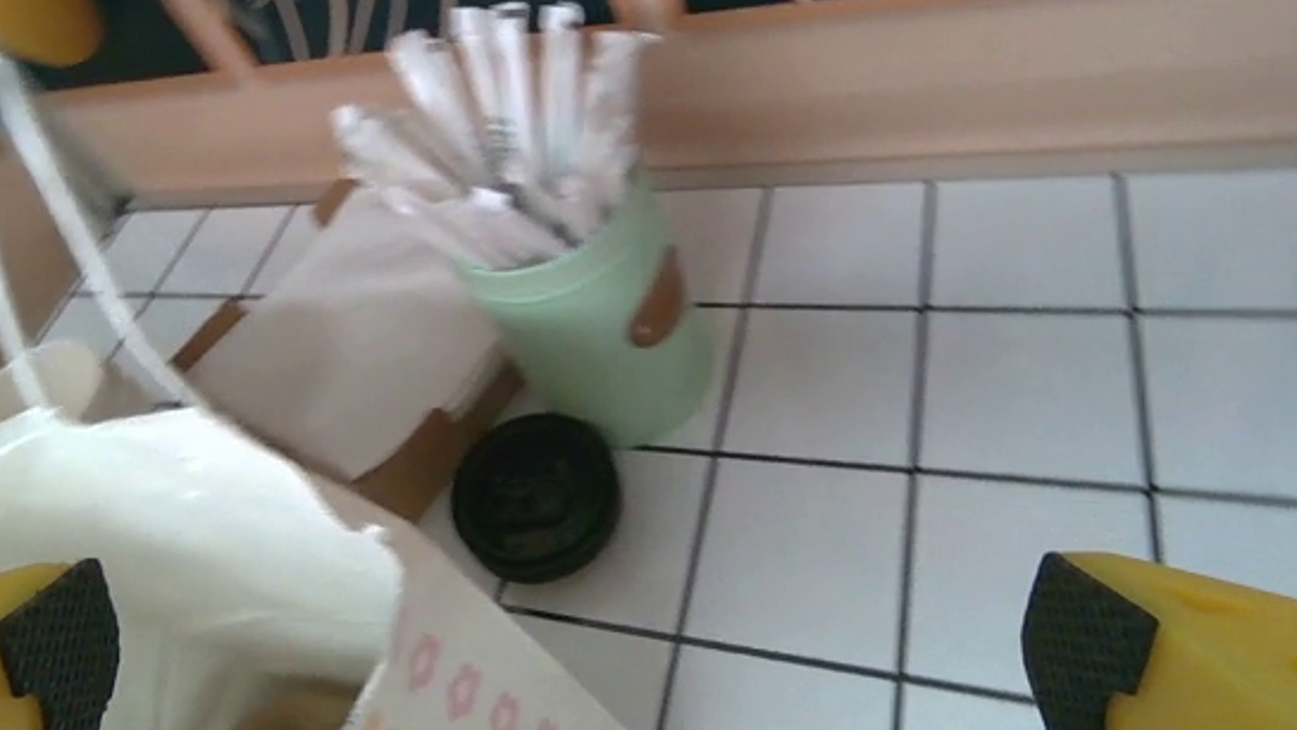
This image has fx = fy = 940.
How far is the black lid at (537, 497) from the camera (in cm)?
49.5
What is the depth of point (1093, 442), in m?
0.439
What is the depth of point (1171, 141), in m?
0.534
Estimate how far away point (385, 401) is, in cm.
55.0
